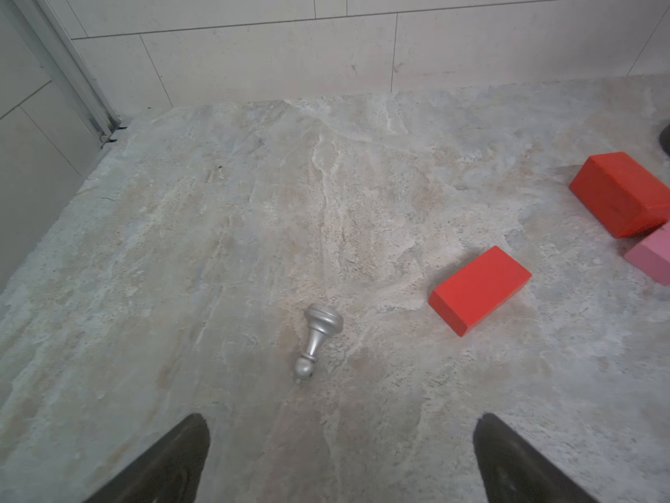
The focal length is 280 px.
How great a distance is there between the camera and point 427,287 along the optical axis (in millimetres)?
186

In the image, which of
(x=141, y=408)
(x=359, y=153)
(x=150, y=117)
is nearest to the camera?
(x=141, y=408)

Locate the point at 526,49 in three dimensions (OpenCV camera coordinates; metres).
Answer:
(0.246, -0.242, 0.364)

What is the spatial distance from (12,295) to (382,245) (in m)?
0.269

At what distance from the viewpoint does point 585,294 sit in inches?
6.88

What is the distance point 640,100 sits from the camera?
0.310 meters

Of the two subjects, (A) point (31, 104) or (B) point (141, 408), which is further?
(A) point (31, 104)

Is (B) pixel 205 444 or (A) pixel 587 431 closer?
(B) pixel 205 444

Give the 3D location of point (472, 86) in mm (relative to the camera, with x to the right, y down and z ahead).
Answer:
(175, -195, 359)

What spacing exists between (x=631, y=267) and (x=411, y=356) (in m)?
0.165

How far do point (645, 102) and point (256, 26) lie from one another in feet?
1.467

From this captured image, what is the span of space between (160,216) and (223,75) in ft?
0.740

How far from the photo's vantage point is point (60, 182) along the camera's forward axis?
0.310m

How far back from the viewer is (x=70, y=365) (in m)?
0.171

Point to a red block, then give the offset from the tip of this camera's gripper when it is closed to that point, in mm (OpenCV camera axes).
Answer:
(480, 290), offset (86, -32, 74)

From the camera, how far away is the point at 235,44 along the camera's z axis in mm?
356

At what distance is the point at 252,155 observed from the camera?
0.294 m

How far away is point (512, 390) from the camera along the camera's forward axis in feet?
0.475
